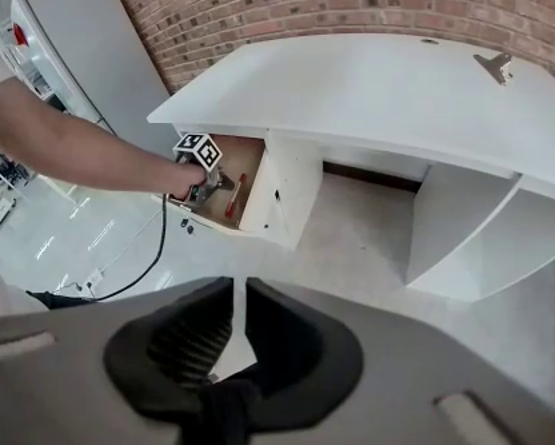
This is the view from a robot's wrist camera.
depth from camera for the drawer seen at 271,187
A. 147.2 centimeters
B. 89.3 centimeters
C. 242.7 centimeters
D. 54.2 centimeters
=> D.
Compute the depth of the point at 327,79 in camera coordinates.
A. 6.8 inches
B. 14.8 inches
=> B.
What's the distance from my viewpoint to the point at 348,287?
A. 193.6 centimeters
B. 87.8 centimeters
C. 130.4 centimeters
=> B.
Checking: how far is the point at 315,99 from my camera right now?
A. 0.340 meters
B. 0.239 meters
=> A.
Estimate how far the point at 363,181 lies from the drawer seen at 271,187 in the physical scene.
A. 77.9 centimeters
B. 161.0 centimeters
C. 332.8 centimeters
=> A.
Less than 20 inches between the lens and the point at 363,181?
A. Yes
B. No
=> B.
